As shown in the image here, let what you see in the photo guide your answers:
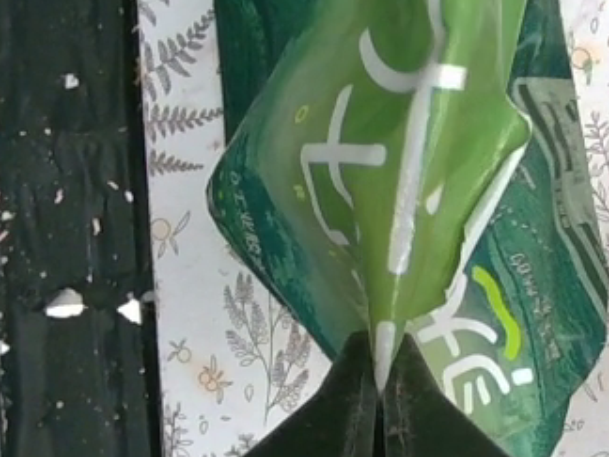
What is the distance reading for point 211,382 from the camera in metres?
0.307

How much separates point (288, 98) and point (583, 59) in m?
0.193

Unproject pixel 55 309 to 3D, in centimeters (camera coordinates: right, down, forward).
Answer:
(-10.2, 3.4, 31.6)

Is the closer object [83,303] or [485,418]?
[485,418]

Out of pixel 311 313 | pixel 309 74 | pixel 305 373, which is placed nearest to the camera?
pixel 309 74

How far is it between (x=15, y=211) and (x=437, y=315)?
0.707ft

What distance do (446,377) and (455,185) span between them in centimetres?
5.5

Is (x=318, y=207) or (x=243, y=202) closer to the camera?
(x=318, y=207)

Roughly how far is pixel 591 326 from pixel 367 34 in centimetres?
11.6

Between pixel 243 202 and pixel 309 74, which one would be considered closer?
pixel 309 74

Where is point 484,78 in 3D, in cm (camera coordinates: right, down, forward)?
(2.8, -2.4, 11.5)

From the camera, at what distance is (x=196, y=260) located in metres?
0.307

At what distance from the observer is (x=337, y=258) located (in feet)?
0.446

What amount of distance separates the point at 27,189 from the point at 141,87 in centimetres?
6.3

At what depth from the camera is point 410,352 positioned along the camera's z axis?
5.01 inches

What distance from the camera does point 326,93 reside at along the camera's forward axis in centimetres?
13.1

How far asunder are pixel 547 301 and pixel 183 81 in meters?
0.184

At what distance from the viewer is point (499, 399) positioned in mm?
166

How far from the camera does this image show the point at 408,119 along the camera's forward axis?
0.108 m

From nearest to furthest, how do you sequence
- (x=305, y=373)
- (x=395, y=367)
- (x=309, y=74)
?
(x=395, y=367) < (x=309, y=74) < (x=305, y=373)

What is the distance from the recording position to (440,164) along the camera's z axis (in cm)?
11.0

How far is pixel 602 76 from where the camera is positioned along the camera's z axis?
0.291 meters

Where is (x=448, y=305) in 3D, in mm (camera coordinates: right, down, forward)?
(32, 17, 164)
